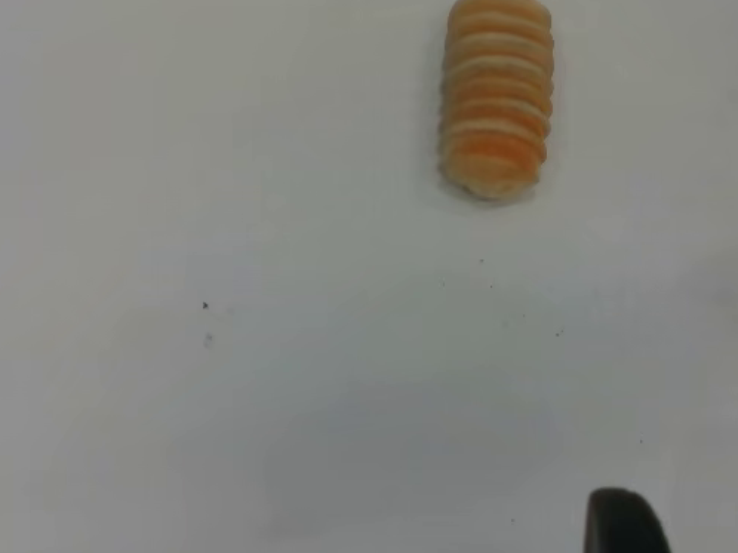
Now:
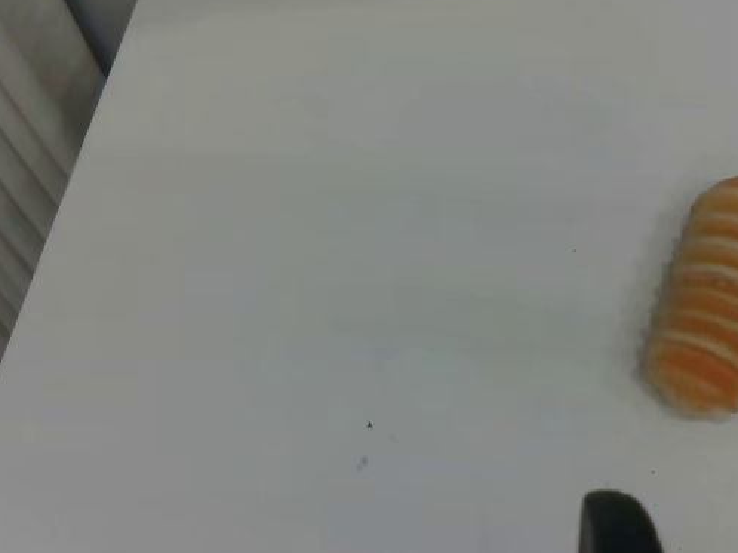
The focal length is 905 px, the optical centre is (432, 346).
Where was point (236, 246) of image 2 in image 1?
[21, 185]
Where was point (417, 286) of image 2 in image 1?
[213, 169]
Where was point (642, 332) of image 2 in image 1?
[437, 148]
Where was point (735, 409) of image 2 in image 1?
[536, 180]
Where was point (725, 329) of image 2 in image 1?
[501, 107]
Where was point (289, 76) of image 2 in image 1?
[33, 21]
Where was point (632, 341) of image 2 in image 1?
[430, 159]
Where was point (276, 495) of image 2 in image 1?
[128, 392]
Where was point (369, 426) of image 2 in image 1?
[203, 303]
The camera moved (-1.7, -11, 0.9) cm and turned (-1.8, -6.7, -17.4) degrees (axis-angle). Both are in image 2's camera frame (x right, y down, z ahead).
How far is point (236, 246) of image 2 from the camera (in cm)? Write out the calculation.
In image 1: (21, 185)
Lens distortion: small
Without the rotation = (21, 185) rotated by (1.8, 6.7, 17.4) degrees = (206, 67)
Shift in y = 67 - 246 = -179 px
Pixels from centre = 67 - 346 = -279 px
Depth = (focal length * move down - pixels from centre * move ahead) / shift = (905 * (-11) - (-279) * 0.9) / (-179) = (-9955 - (-251.1)) / (-179) = -9703.9 / (-179) = 54.2 cm
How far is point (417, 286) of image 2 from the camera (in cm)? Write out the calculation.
In image 1: (213, 169)
Lens distortion: small
Without the rotation = (213, 169) rotated by (1.8, 6.7, 17.4) degrees = (386, 102)
Shift in y = 102 - 286 = -184 px
Pixels from centre = 102 - 346 = -244 px
Depth = (focal length * move down - pixels from centre * move ahead) / shift = (905 * (-11) - (-244) * 0.9) / (-184) = (-9955 - (-219.6)) / (-184) = -9735.4 / (-184) = 52.9 cm
